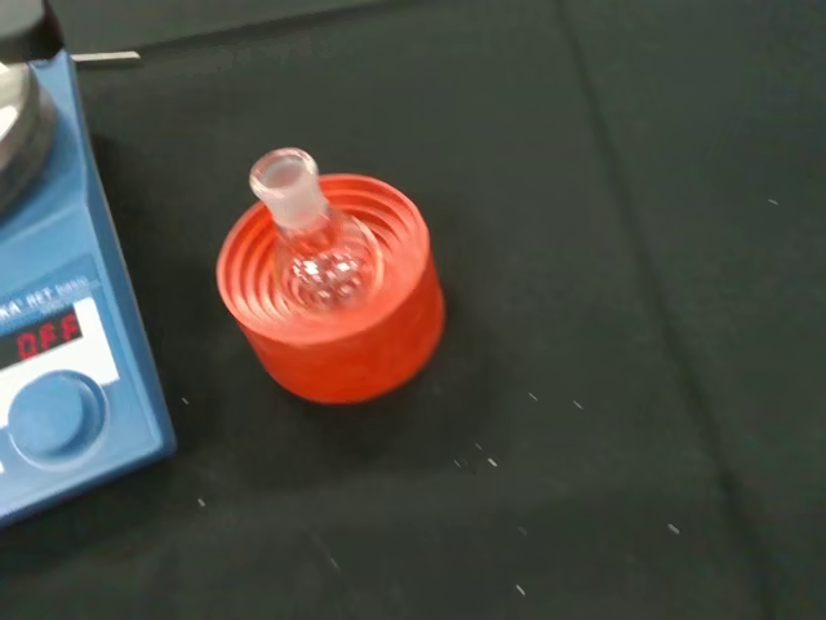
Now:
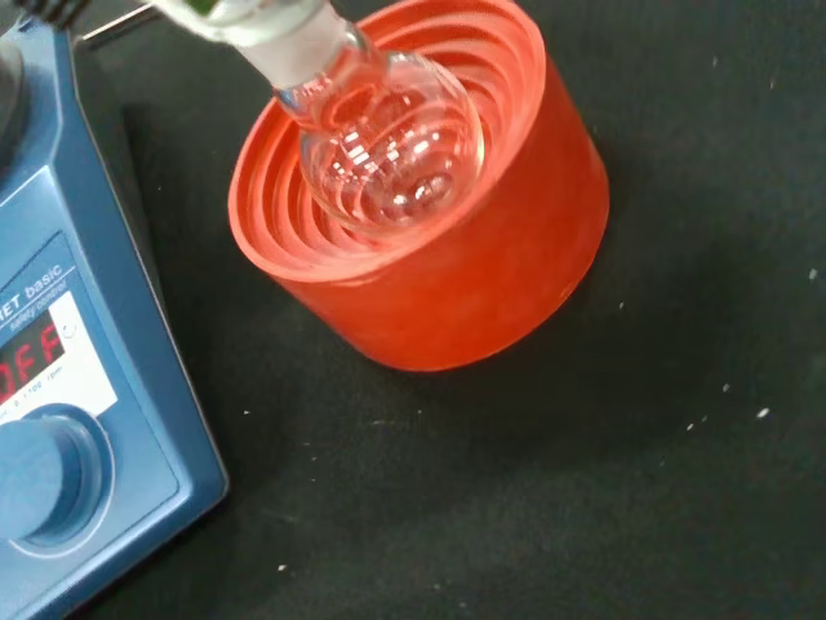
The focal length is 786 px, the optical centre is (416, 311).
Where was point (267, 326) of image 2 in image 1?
[207, 345]
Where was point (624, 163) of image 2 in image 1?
[456, 304]
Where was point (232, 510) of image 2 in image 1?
[168, 462]
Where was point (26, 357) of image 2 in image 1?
[50, 333]
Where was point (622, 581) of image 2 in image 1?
[405, 536]
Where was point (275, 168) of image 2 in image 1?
[251, 251]
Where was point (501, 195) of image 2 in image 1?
[390, 319]
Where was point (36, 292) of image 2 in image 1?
[65, 291]
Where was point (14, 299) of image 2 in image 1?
[45, 290]
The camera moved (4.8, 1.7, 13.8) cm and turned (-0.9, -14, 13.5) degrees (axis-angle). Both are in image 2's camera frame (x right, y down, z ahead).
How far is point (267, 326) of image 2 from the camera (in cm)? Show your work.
Same point in image 1: (207, 345)
Lens distortion: small
Without the rotation = (207, 345) rotated by (0.9, 14, -13.5) degrees = (414, 356)
Shift in x = 414 - 267 = 147 px
Pixels from centre = 414 - 416 = -2 px
Depth = (focal length * move right - pixels from centre * move ahead) / shift = (786 * 4.8 - (-2) * 13.8) / 147 = (3772.8 - (-27.6)) / 147 = 3800.4 / 147 = 25.9 cm
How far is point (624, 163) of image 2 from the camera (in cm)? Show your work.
Same point in image 1: (456, 304)
Lens distortion: small
Without the rotation = (456, 304) rotated by (0.9, 14, -13.5) degrees = (649, 258)
Shift in y = 258 - 163 = 95 px
Pixels from centre = 258 - 311 = -53 px
Depth = (focal length * move down - pixels from centre * move ahead) / shift = (786 * 1.7 - (-53) * 13.8) / 95 = (1336.2 - (-731.4)) / 95 = 2067.6 / 95 = 21.8 cm
